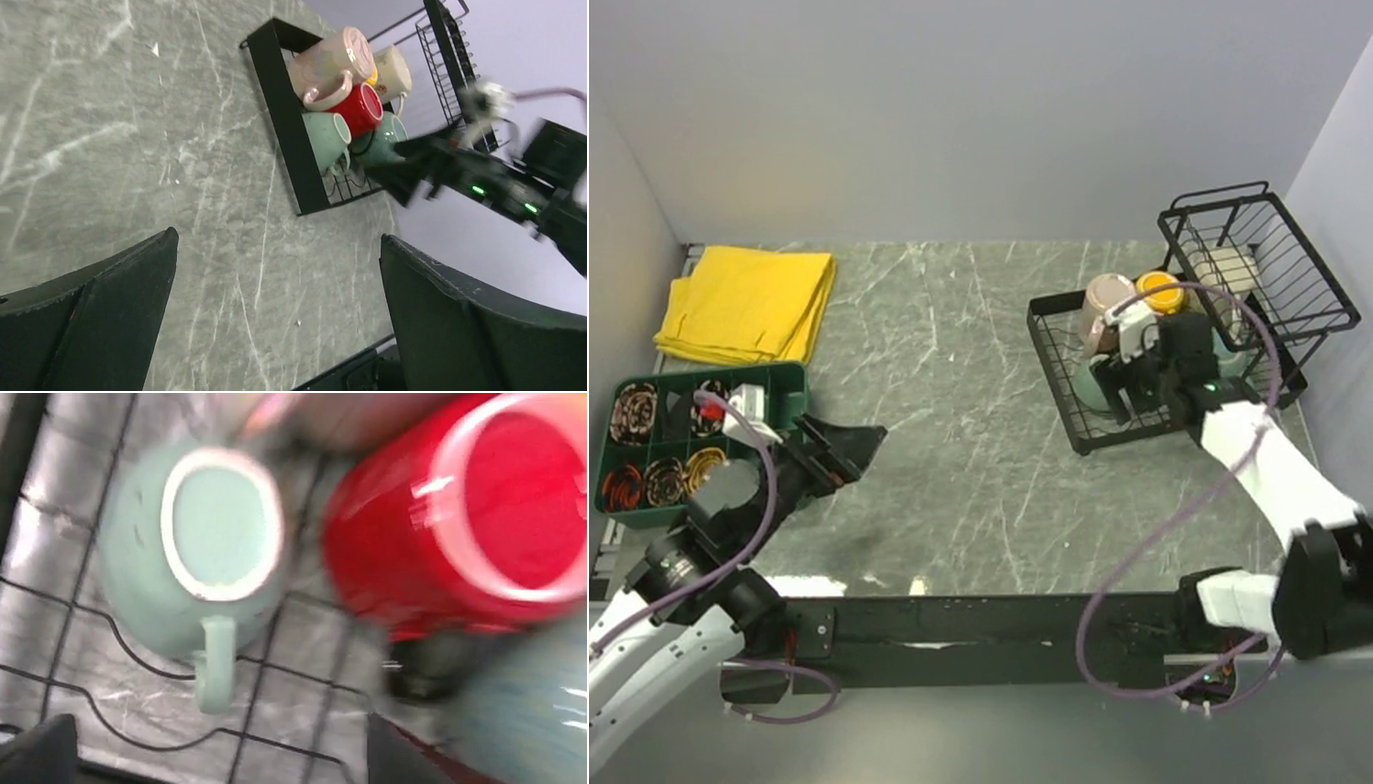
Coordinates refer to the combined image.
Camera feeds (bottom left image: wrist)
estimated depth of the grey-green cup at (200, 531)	17.6 centimetres
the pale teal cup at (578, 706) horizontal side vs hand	right
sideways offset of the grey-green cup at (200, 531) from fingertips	left by 0.8 centimetres
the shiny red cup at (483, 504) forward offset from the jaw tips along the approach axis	6.9 centimetres
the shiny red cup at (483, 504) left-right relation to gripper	right
